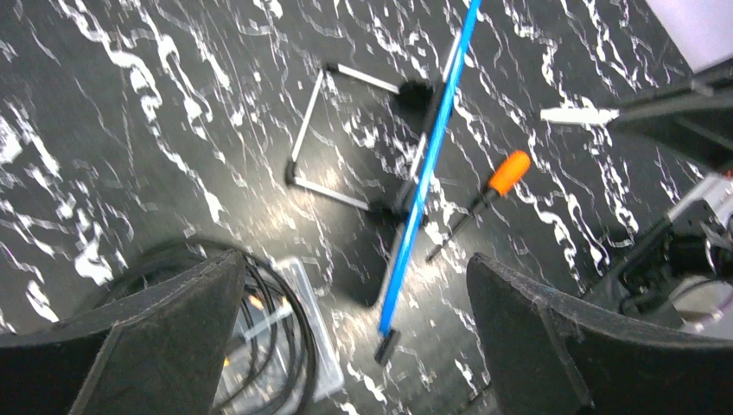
Is the separation between the orange-handled screwdriver at pixel (515, 166) and the tool tip below 7 inches? Answer yes or no.
no
